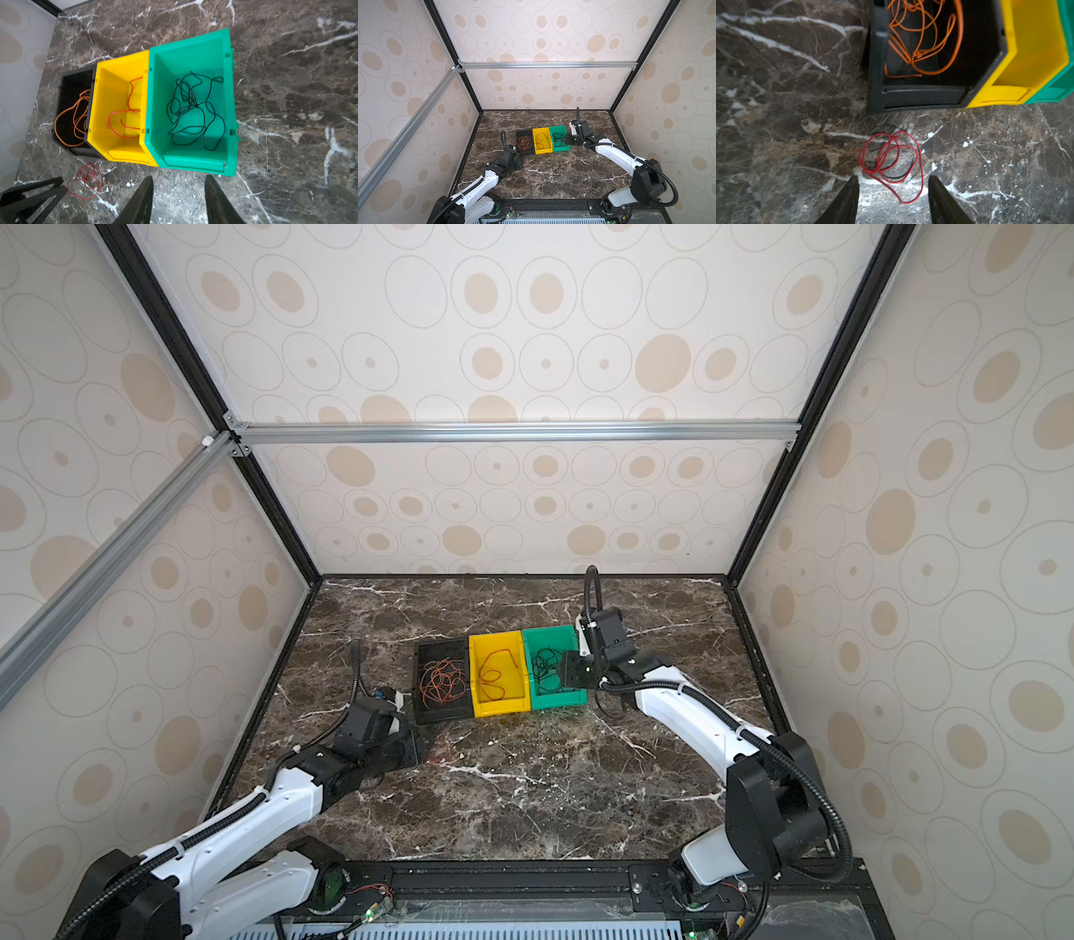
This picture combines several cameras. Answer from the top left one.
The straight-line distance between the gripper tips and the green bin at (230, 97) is 10 centimetres.
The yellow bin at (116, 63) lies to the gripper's left.
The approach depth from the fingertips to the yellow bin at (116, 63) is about 18 centimetres.
